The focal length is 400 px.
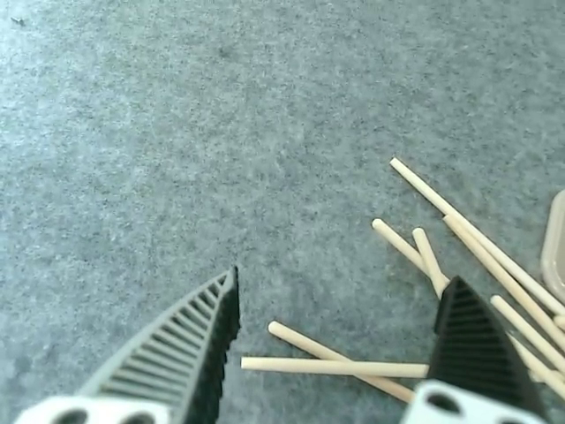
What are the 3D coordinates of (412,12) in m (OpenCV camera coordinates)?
(0.082, -0.126, 0.249)

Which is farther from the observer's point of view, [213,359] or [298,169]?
[298,169]

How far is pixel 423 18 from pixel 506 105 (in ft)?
0.247

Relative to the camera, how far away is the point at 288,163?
20.9 cm

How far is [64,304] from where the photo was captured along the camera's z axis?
7.12 inches

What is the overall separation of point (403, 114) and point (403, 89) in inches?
0.63

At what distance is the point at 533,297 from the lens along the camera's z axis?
18.9 centimetres

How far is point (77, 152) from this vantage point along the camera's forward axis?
0.679ft

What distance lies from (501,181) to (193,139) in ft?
0.535

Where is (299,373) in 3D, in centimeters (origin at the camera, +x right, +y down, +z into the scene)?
(0.8, 6.8, 17.3)

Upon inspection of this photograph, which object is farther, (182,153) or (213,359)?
(182,153)

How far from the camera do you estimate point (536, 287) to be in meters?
0.187

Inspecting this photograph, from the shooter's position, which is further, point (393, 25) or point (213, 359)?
point (393, 25)

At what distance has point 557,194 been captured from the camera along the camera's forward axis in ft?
0.675

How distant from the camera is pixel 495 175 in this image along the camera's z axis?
209 mm

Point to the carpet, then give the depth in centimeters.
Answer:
[177,132], 21.3 centimeters

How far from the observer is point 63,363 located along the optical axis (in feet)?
0.566

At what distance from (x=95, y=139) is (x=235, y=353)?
0.132m
